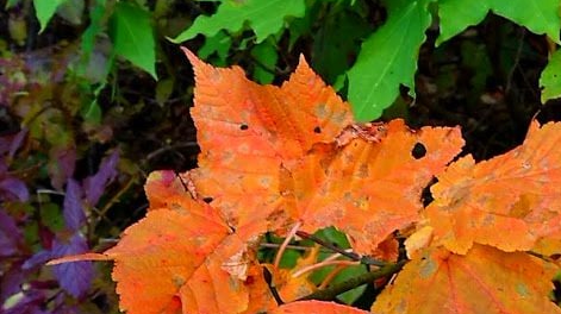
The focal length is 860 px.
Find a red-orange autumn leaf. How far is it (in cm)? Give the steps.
Position in the image: (309, 157)
Endpoints: (194, 121), (423, 188)
Apparent size = √((423 − 194)² + (188 − 121)²) = 239 px
Real size ≈ 8.6 cm
Distance from the camera = focal length × real size ÷ apparent size = 860 × 8.6 ÷ 239 = 30.9 cm
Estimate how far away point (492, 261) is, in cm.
31.5
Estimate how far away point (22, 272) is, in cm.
51.8
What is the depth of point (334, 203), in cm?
29.9
